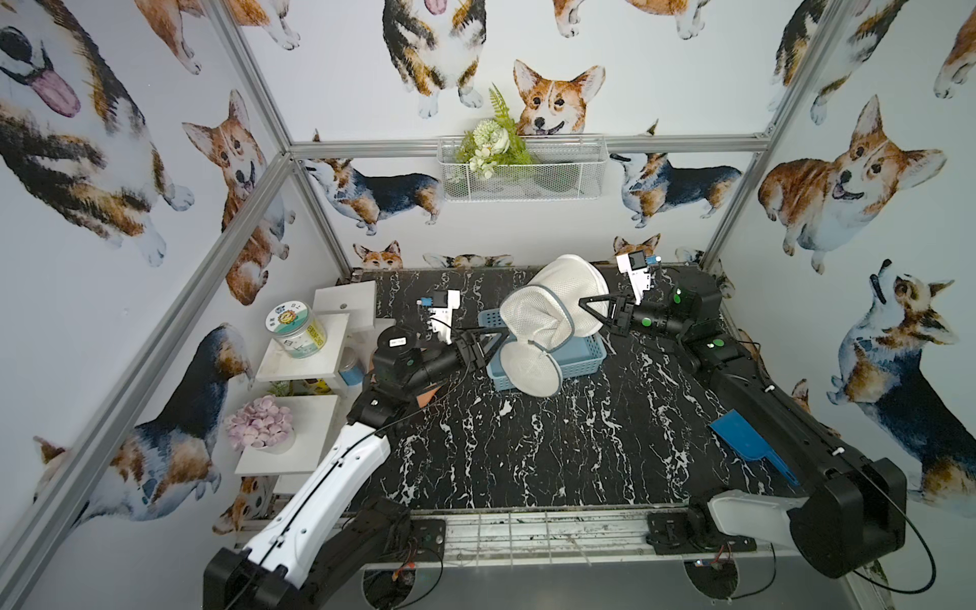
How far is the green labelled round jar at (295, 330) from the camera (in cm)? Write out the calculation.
Actual size ≈ 9.9 cm
Edge pixels: (276, 348), (314, 311)
Size in the image = √((314 − 276)² + (348 − 311)²) = 53 px
Focal length ≈ 380 px
Distance from the camera = focal length × actual size / size in the image = 380 × 9.9 / 53 = 71.0 cm
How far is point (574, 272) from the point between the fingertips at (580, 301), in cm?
5.9
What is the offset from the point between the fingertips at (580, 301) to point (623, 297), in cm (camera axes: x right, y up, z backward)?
6.5, 0.8, 5.5
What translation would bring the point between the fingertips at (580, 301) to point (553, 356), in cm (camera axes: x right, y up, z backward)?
-4.5, -11.1, -6.1
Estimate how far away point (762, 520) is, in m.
0.54
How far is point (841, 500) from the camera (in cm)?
39.3
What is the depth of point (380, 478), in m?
0.83
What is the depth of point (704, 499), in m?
0.66
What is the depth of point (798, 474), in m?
0.46
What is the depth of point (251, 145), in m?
0.82
